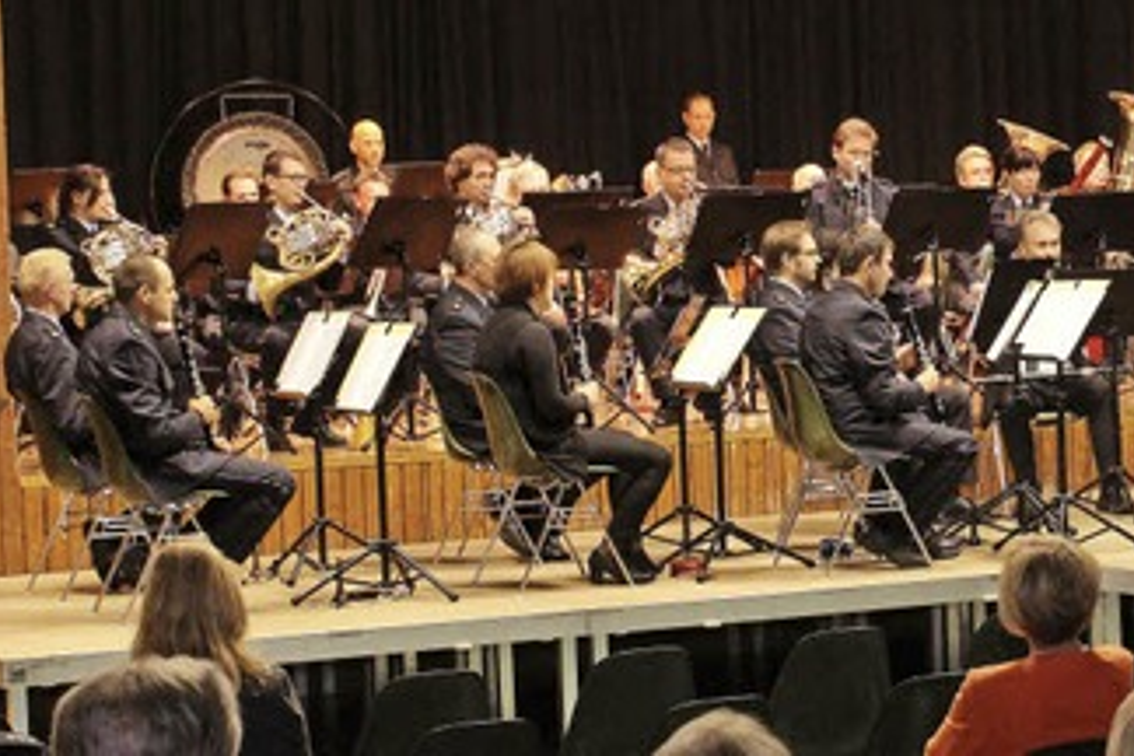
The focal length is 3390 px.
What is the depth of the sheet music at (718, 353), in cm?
1139.8
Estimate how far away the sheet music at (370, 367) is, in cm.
1111.7
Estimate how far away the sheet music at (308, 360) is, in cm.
1120.3
